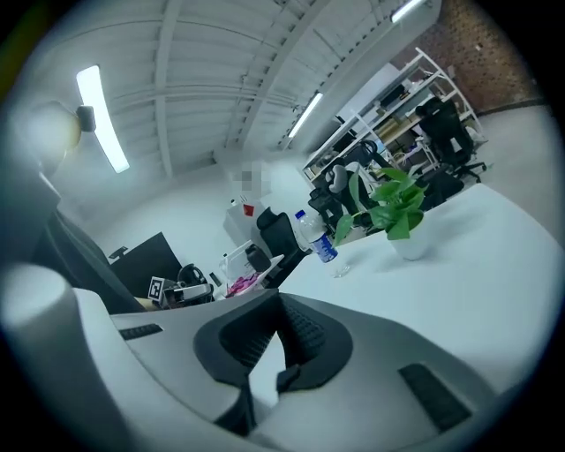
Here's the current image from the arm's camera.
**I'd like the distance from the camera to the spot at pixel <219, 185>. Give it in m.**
2.3 m

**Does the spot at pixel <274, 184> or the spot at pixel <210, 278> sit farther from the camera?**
the spot at pixel <274, 184>

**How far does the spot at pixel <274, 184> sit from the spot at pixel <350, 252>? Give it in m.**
2.6 m

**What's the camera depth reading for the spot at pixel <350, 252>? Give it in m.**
0.5 m

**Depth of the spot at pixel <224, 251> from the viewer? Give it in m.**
1.9 m

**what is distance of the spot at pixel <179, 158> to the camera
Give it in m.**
1.9 m

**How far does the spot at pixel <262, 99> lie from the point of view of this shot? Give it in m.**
1.7 m

